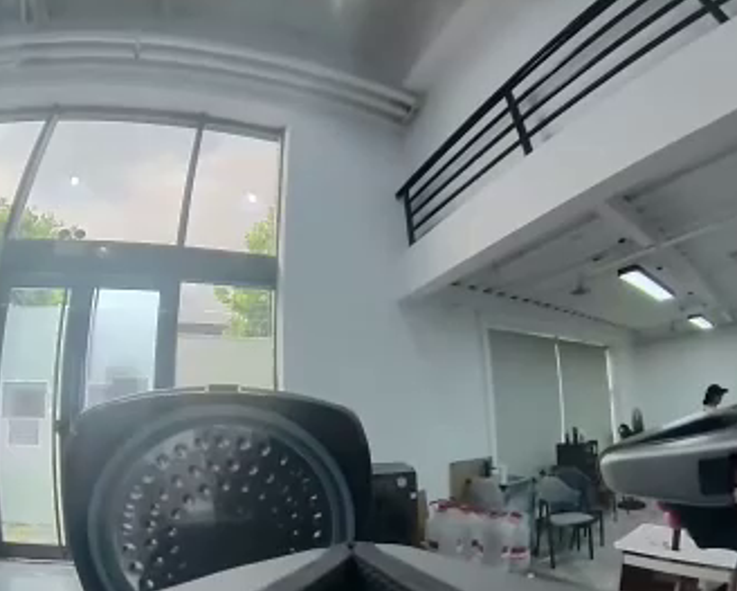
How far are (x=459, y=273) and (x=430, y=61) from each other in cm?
247.4

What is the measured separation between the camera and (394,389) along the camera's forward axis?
3.123 metres

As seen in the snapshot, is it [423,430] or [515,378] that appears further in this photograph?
[515,378]

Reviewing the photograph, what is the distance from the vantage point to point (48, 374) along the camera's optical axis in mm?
2055

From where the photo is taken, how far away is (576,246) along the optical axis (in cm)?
284.5

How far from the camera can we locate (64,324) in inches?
88.42

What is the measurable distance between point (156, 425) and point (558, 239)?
3150mm

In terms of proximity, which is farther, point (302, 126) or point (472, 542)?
point (302, 126)

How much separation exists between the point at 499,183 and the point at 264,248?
7.184 feet

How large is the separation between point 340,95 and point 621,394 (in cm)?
612.5

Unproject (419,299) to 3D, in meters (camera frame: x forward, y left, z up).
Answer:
(3.596, -0.533, -0.041)

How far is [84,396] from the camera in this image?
2143 mm

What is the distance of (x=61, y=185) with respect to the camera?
2.618 m

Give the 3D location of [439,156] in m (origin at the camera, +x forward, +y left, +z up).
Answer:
(3.361, -0.698, 1.395)

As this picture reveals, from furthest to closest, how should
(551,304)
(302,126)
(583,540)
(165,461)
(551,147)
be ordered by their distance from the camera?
(551,304)
(302,126)
(583,540)
(551,147)
(165,461)

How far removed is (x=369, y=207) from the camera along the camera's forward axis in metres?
3.715

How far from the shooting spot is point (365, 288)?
335.4 centimetres

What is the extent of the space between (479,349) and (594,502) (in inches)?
82.62

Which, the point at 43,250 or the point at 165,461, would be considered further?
the point at 43,250

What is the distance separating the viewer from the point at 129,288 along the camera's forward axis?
260.9 cm

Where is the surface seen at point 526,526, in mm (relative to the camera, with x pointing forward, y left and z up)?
(2231, -1354, -1830)

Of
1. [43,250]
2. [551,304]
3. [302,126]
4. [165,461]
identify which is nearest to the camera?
[165,461]

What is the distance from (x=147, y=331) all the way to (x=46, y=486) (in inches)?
61.88
